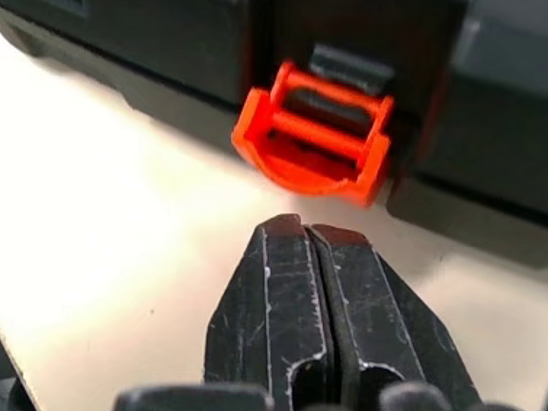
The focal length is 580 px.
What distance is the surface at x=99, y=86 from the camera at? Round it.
About 16 centimetres

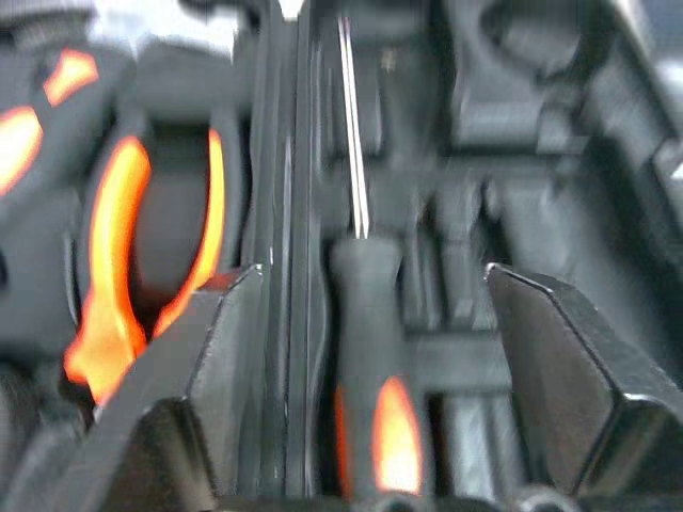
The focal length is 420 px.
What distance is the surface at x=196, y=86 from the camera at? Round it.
About 16 centimetres

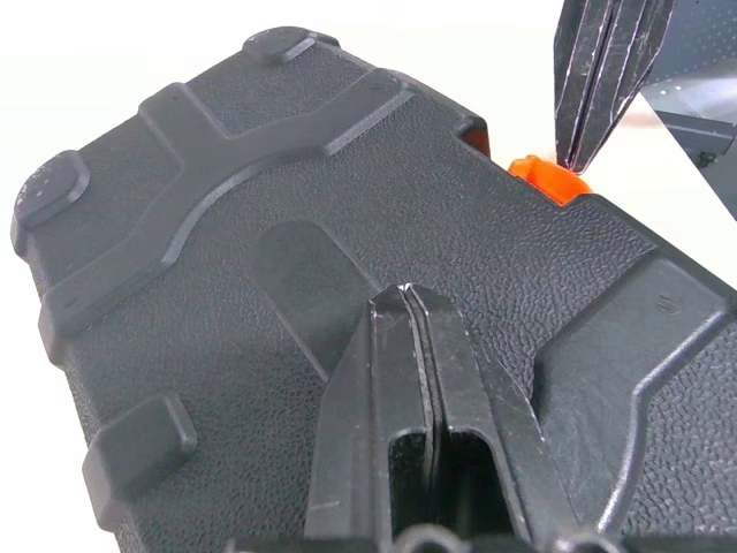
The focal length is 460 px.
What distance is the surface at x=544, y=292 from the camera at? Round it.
About 10 centimetres

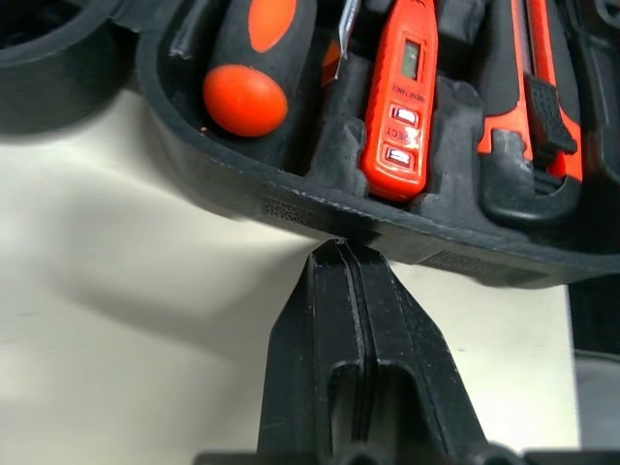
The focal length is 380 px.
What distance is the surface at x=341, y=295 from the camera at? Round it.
About 7 centimetres

